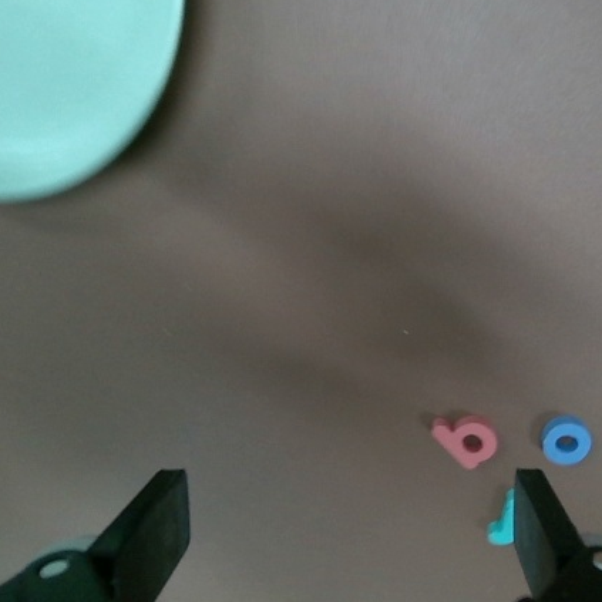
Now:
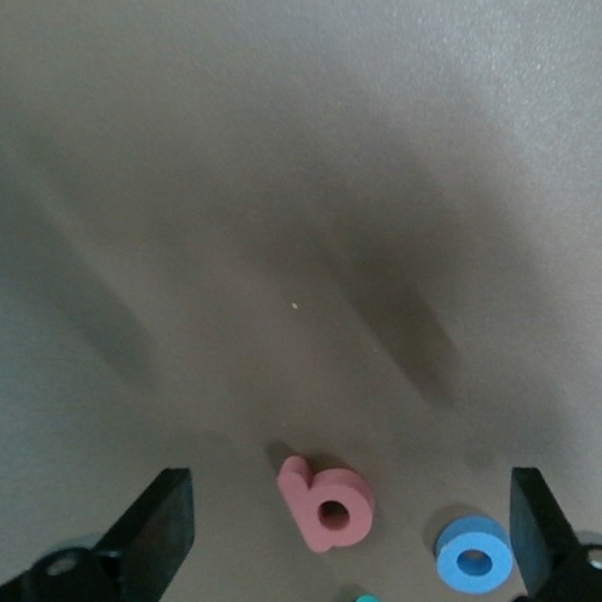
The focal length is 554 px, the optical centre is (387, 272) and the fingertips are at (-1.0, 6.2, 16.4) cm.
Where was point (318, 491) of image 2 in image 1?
[458, 432]
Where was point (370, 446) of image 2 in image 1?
[480, 396]
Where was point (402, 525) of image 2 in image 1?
[515, 436]
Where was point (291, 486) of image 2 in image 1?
[441, 434]
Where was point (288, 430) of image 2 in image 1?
[428, 403]
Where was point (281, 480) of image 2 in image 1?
[434, 432]
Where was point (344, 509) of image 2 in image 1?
[477, 437]
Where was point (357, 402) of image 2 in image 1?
[461, 373]
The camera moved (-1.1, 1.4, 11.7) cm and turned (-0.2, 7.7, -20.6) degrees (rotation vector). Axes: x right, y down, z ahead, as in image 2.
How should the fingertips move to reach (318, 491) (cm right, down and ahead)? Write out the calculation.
Same point in image 1: (458, 432)
Lens distortion: small
Without the rotation = (458, 432) rotated by (0.2, -7.7, 20.6) degrees = (325, 431)
Shift in y = 431 - 491 = -60 px
Pixels from centre = 431 - 272 = 159 px
Depth = (focal length · move down - pixels from centre · move ahead) / shift = (554 · 1.4 - 159 · 11.7) / (-60) = (775.6 - 1860.3) / (-60) = -1084.7 / (-60) = 18.1 cm
Right of the camera = (x - centre x) · depth / focal length = (318 - 387) · 18.1 / 554 = -2.3 cm
Down from the camera = (y - centre y) · depth / focal length = (491 - 272) · 18.1 / 554 = 7.2 cm
Offset = (right, down, depth) - fingertips = (-2.3, 7.2, 18.1) - (-1.0, 6.2, 16.4) = (-1.3, 1.0, 1.7) cm
Would the fingertips close on that exact spot? maybe
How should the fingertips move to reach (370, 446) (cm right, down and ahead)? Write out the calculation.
Same point in image 1: (480, 396)
Lens distortion: small
Without the rotation = (480, 396) rotated by (0.2, -7.7, 20.6) degrees = (358, 404)
Shift in y = 404 - 446 = -42 px
Pixels from centre = 404 - 272 = 132 px
Depth = (focal length · move down - pixels from centre · move ahead) / shift = (554 · 1.4 - 132 · 11.7) / (-42) = (775.6 - 1544.4) / (-42) = -768.8 / (-42) = 18.3 cm
Right of the camera = (x - centre x) · depth / focal length = (370 - 387) · 18.3 / 554 = -0.6 cm
Down from the camera = (y - centre y) · depth / focal length = (446 - 272) · 18.3 / 554 = 5.7 cm
Offset = (right, down, depth) - fingertips = (-0.6, 5.7, 18.3) - (-1.0, 6.2, 16.4) = (0.4, -0.5, 1.9) cm
Would the fingertips close on that exact spot? no
